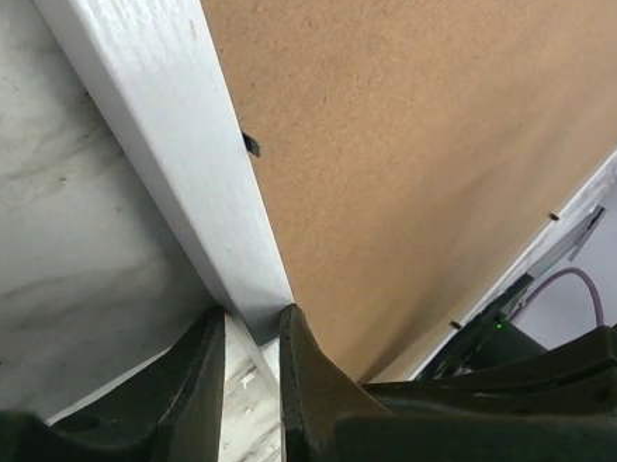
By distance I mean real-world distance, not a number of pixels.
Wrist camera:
Distance (the point at (447,21), the point at (315,70))	5.0 cm
Distance (the point at (399,350), the point at (214,298))	22.1 cm
Distance (the point at (189,143), the point at (430,232))	17.1 cm
